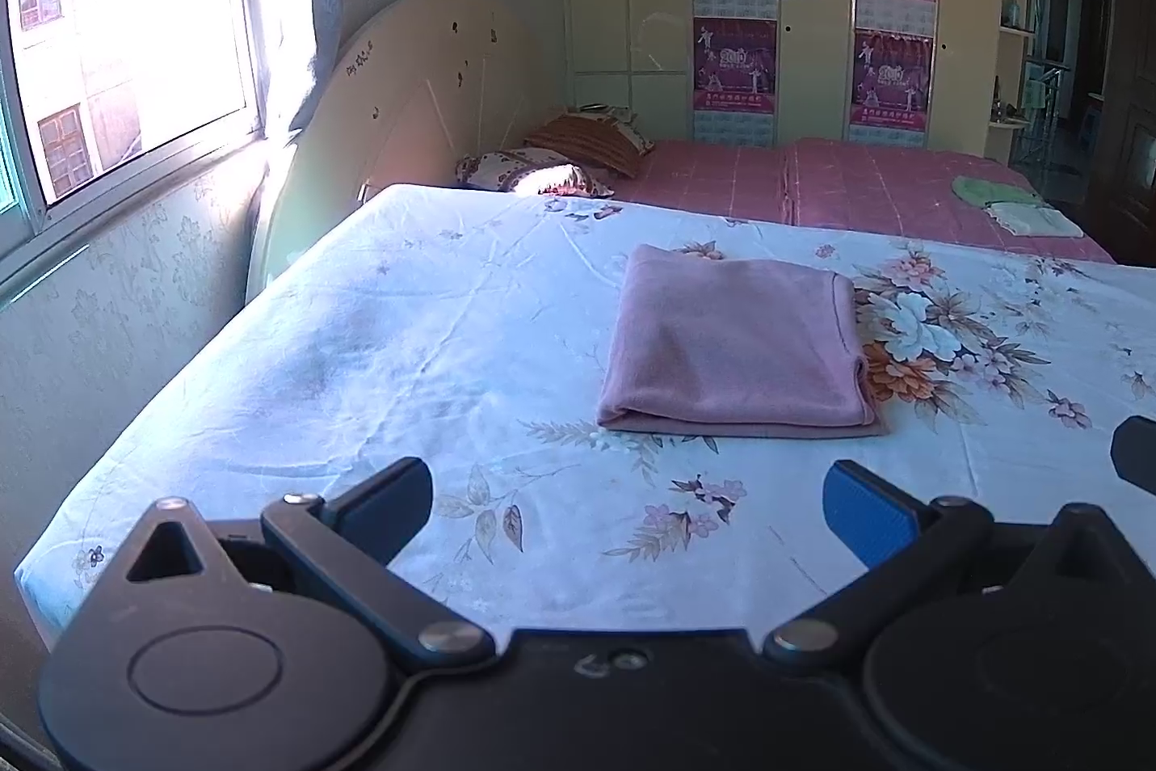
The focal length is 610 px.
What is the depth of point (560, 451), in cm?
50.4
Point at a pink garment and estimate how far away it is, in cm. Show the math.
Position in the image: (736, 340)
Endpoints: (613, 336), (864, 353)
Size in pixels = √((864 − 613)² + (353 − 336)²) = 252 px
Physical size ≈ 24.0 cm
Distance = focal length × physical size ÷ size in pixels = 610 × 24.0 ÷ 252 = 58.1 cm
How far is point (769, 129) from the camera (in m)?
2.767
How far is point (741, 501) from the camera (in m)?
0.451
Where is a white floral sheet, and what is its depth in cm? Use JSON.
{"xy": [388, 340], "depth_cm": 62.9}
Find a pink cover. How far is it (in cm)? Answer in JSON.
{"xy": [849, 179], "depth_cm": 184.7}
